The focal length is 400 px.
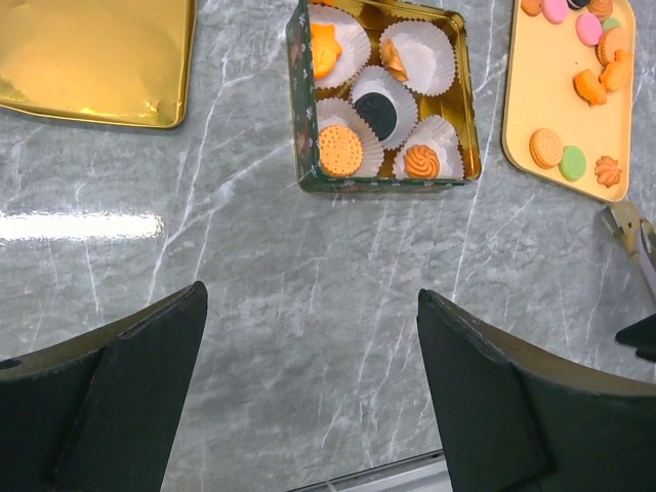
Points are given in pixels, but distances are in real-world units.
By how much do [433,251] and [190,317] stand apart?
12.92 inches

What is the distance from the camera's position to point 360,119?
0.364 m

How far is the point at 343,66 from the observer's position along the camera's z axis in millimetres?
378

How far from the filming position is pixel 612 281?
528mm

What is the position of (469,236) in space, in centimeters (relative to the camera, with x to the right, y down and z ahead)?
(15.8, -1.4, 44.1)

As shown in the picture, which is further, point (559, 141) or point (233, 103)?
point (559, 141)

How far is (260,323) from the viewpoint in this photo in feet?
1.135

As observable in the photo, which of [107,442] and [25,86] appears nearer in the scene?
[107,442]

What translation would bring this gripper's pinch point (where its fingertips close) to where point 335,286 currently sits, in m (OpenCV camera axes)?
(0.014, 0.018, 0.226)

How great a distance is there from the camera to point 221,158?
0.345 meters

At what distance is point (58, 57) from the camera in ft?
0.992

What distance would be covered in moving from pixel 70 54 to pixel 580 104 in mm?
582

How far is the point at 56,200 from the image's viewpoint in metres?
0.295

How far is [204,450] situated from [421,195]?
0.312 m

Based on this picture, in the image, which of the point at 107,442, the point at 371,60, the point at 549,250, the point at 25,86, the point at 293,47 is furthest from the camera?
the point at 549,250

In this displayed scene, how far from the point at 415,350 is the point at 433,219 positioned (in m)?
0.136

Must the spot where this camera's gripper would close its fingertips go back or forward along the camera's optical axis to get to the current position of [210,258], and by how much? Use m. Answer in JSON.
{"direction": "forward", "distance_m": 0.185}

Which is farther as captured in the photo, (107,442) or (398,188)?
(398,188)

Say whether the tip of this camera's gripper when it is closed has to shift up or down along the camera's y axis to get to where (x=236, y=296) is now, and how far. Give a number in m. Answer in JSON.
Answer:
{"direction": "down", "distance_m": 0.023}

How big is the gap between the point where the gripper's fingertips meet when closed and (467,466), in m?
0.075

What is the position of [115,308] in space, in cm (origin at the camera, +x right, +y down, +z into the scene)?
(-16.2, 4.5, 30.5)

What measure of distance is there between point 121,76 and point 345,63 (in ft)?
0.644

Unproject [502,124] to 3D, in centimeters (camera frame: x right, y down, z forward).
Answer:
(20.9, -14.8, 47.4)

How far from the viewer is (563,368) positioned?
78 mm

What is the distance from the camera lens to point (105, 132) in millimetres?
312

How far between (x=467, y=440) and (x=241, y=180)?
29.5cm

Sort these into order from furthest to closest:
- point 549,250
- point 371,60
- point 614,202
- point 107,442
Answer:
point 614,202 > point 549,250 > point 371,60 > point 107,442
